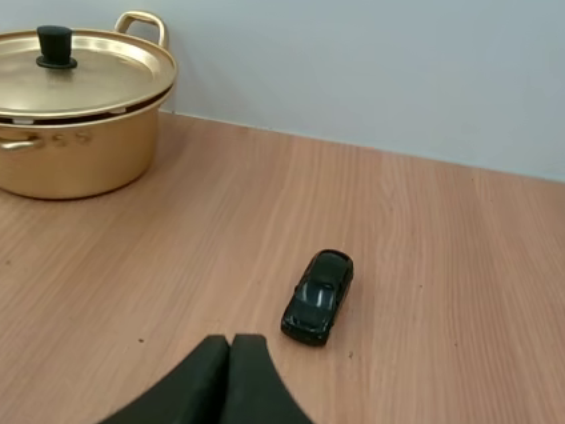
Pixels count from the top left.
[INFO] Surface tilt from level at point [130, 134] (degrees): 83
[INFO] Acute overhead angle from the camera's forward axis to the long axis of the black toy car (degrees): 18
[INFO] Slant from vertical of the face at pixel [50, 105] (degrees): 89
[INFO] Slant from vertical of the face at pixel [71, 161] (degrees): 13
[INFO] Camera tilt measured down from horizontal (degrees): 35
